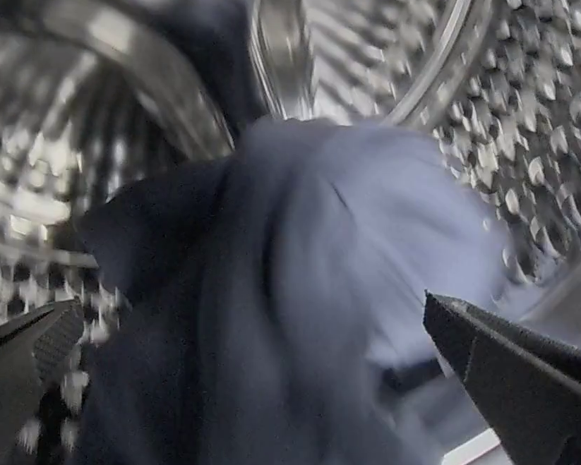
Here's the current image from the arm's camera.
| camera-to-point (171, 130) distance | 223 millimeters. |
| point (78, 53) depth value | 171 millimeters. |
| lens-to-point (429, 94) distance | 288 millimeters. |
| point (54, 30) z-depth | 151 millimeters. |
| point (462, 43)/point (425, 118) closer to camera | Point (462, 43). |
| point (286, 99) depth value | 233 millimeters. |
